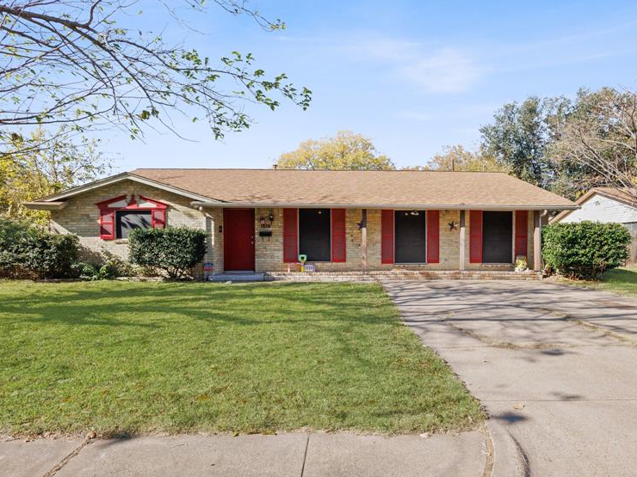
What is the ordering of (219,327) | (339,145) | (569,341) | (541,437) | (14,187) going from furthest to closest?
(339,145)
(14,187)
(219,327)
(569,341)
(541,437)

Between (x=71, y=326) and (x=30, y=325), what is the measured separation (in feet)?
2.05

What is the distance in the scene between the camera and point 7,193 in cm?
2122

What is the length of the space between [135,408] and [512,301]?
26.6ft

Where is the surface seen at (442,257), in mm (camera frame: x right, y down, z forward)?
(4393, 668, 15773)

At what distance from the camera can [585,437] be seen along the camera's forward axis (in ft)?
10.2

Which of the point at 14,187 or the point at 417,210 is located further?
the point at 14,187

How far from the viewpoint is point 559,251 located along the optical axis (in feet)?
42.6

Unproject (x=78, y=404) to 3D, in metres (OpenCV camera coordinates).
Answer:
(-1.97, 1.38, 3.98)

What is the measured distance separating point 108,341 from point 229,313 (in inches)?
88.9

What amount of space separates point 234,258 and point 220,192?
2226 mm

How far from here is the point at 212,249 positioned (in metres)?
14.7

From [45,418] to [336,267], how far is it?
12.2 metres

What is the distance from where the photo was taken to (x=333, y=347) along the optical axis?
562 cm

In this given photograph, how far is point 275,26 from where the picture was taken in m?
7.73

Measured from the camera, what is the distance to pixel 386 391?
4036 millimetres

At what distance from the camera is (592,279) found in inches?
516

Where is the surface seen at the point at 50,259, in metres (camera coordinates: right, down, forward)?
(-7.64, 0.64, 14.03)

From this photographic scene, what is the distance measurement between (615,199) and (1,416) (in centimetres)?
2684

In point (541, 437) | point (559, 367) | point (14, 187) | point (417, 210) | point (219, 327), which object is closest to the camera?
point (541, 437)

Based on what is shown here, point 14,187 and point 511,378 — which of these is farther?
point 14,187

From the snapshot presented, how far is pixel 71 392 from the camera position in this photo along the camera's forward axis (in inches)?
169

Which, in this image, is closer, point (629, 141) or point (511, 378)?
point (511, 378)
